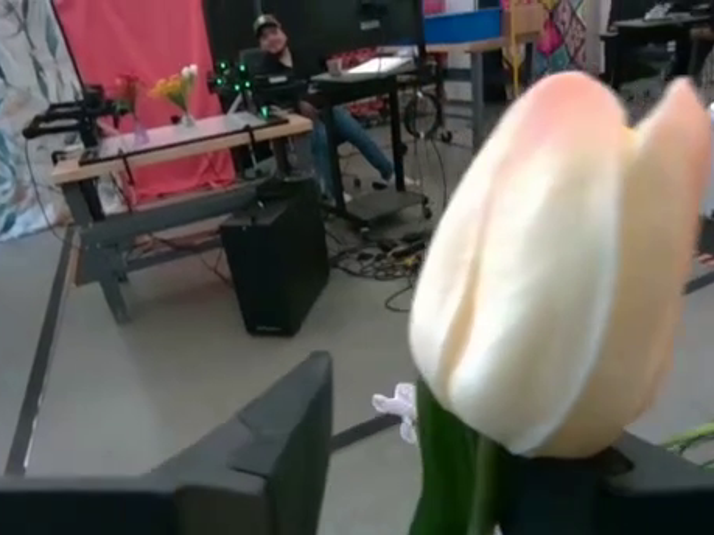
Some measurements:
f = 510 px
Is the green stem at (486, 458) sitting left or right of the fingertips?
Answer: right
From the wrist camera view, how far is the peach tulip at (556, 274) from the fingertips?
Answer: That's about 53mm.
